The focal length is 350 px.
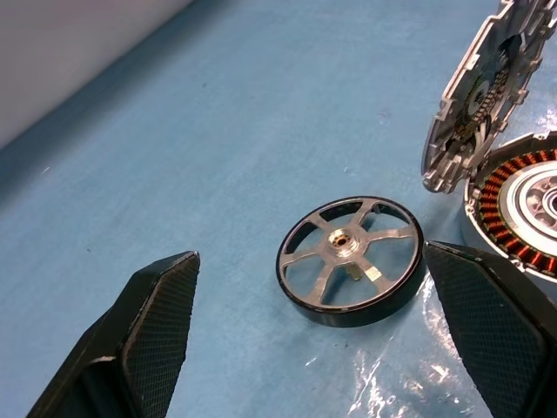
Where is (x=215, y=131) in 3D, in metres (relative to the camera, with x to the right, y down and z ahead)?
(-0.062, -0.080, 0.340)

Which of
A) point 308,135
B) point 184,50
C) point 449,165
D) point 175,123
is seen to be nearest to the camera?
point 449,165

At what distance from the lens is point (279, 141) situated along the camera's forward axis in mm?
307

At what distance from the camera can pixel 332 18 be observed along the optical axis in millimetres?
386

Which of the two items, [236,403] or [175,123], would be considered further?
[175,123]

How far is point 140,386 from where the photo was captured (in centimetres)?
6.5

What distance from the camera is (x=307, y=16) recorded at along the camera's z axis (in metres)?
0.402

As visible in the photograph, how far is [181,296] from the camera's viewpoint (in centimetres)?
8.9

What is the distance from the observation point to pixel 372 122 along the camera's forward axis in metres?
0.287

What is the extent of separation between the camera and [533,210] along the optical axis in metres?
0.169

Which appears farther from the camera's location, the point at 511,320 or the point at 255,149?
the point at 255,149

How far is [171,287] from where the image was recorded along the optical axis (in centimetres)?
8.3

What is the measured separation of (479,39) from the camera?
0.127m

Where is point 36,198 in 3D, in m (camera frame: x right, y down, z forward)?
(-0.263, -0.015, 0.367)

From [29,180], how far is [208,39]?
10.72 inches

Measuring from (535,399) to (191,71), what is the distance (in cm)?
42.7

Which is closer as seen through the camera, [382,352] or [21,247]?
[382,352]

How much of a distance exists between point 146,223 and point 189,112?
0.446 ft

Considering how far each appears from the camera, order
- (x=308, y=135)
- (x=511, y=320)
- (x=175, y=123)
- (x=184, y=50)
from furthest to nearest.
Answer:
1. (x=184, y=50)
2. (x=175, y=123)
3. (x=308, y=135)
4. (x=511, y=320)

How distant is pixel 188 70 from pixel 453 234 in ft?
1.133

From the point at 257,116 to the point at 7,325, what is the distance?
0.290 metres

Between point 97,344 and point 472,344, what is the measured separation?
8.3 cm

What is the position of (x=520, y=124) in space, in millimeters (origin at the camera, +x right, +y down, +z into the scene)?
(159, -57, 222)
